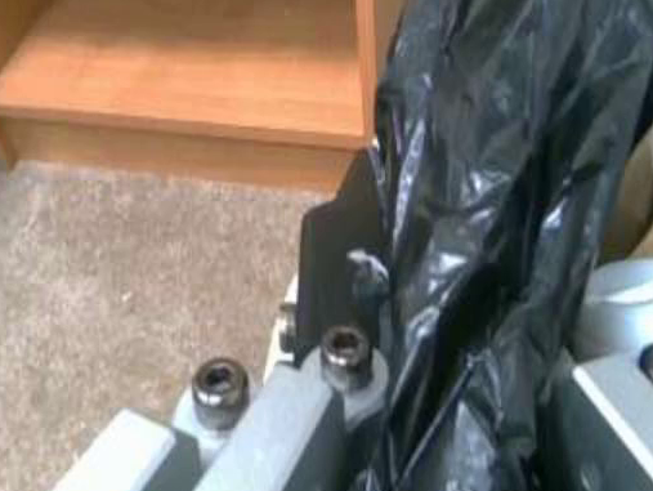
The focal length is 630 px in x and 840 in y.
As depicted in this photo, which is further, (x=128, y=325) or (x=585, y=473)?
(x=128, y=325)

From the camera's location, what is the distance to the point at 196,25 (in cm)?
61.4

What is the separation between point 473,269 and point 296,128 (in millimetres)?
436

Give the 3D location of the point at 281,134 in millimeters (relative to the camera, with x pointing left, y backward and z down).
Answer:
(39, -533, -71)

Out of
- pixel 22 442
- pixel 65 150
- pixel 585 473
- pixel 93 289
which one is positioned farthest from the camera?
pixel 65 150

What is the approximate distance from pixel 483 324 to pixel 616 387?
0.02 m

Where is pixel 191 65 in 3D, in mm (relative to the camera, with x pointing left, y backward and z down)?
(128, -581, -127)

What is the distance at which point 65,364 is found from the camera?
504 mm

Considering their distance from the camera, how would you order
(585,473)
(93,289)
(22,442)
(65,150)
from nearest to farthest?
(585,473) → (22,442) → (93,289) → (65,150)

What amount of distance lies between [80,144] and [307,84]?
230mm

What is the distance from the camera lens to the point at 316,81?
0.56m

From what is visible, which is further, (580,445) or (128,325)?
(128,325)

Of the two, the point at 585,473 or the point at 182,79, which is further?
the point at 182,79

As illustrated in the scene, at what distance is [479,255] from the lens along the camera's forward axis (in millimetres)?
101

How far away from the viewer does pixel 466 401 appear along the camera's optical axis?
0.10 metres

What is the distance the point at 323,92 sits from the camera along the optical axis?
1.792 feet

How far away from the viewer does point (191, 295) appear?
0.53 m

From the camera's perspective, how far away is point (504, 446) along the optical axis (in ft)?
0.33

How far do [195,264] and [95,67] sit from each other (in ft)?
0.60

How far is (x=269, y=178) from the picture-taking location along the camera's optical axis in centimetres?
57.7

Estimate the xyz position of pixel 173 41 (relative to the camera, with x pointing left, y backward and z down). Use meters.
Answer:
(0.150, -0.602, -0.149)

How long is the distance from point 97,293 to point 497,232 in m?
0.49
